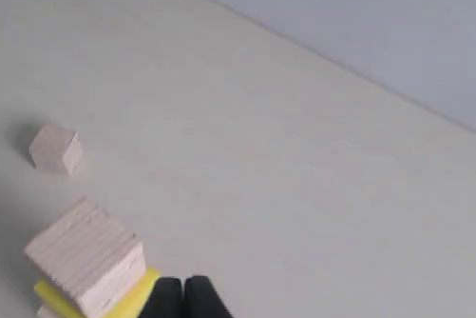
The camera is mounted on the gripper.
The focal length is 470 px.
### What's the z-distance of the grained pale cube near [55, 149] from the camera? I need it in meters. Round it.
0.51 m

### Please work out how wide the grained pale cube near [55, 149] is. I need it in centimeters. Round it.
5 cm

